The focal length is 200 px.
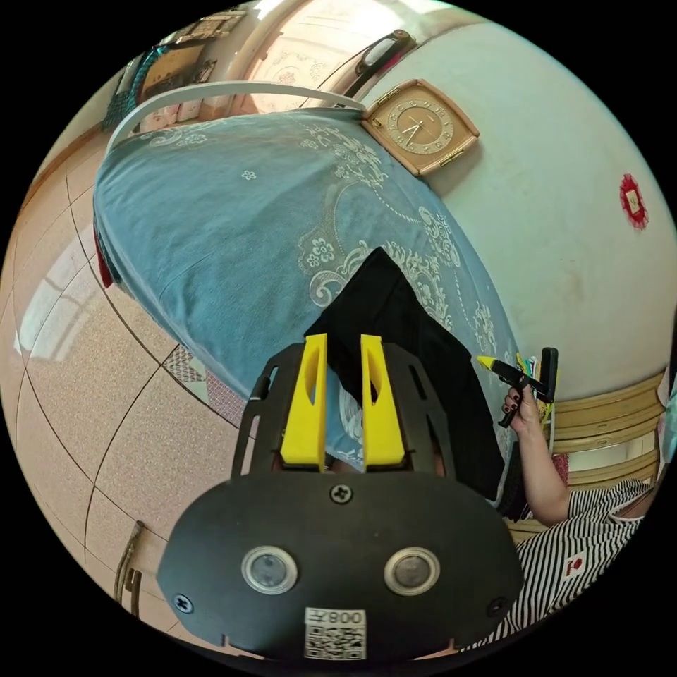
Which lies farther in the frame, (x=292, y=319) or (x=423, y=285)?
(x=423, y=285)

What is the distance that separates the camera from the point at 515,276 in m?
0.876

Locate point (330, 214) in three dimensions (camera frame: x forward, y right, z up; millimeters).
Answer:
(349, -24, 265)

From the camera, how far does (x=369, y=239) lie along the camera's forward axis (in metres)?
0.400

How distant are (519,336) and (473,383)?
3.641ft

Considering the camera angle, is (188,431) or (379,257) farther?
(188,431)

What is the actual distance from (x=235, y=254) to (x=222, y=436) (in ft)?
2.806

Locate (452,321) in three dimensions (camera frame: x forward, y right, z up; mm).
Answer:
(552, 339, 71)

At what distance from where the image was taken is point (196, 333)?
215 millimetres

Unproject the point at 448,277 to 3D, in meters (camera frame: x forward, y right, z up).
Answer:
(0.610, 0.369, 0.236)

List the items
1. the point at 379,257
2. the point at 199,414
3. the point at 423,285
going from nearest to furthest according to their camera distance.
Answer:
the point at 379,257 → the point at 423,285 → the point at 199,414

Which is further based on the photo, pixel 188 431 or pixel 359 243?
pixel 188 431

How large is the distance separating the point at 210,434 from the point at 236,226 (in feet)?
2.880

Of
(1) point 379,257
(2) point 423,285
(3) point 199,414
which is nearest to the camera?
(1) point 379,257

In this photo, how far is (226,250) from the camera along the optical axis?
8.85 inches

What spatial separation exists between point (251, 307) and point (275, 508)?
23.8cm

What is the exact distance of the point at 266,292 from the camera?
0.821 ft

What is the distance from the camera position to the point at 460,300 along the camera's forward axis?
2.075 ft

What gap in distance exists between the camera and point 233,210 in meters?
0.235

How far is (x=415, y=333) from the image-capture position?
0.359m

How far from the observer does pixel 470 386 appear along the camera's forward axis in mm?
508

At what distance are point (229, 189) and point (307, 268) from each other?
7.91 inches

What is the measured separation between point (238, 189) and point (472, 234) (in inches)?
45.26
